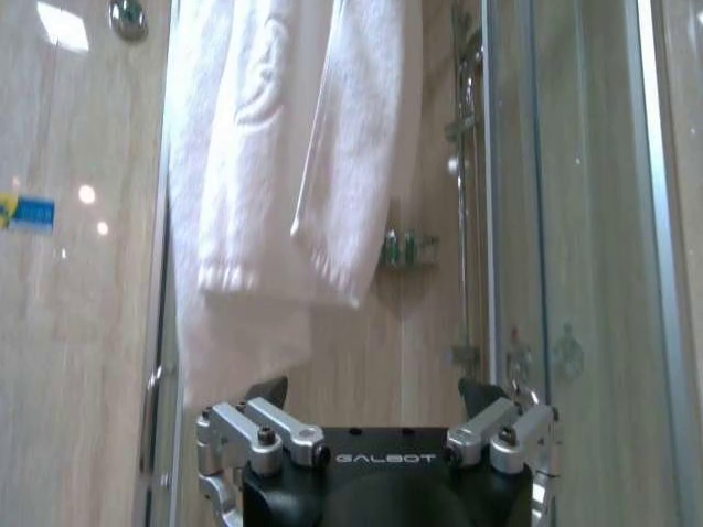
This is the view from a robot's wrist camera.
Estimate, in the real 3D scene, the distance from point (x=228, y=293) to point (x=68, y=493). 83.7 centimetres
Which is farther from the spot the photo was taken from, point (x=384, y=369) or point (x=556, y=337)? Point (x=384, y=369)
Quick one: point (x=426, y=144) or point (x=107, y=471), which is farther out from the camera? Point (x=426, y=144)
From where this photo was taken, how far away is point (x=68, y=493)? 87.3 centimetres
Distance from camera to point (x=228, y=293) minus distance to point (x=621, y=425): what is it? -30.4 centimetres
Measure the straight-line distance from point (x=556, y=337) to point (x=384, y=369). 61.7 centimetres
